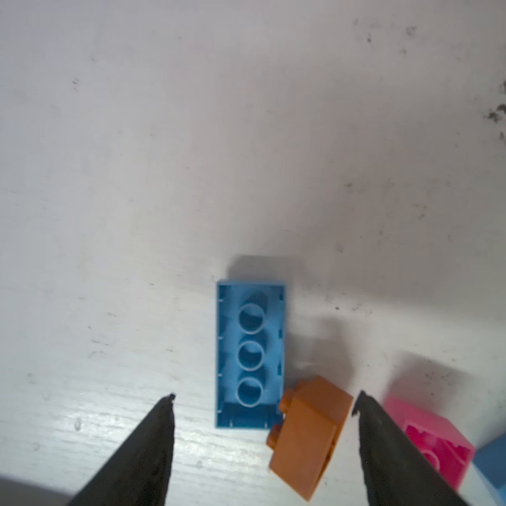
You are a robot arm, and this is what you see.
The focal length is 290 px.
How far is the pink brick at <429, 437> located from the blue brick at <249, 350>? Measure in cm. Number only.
8.7
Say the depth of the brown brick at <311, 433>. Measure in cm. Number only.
11.5
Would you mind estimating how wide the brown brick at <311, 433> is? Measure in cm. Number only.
2.3
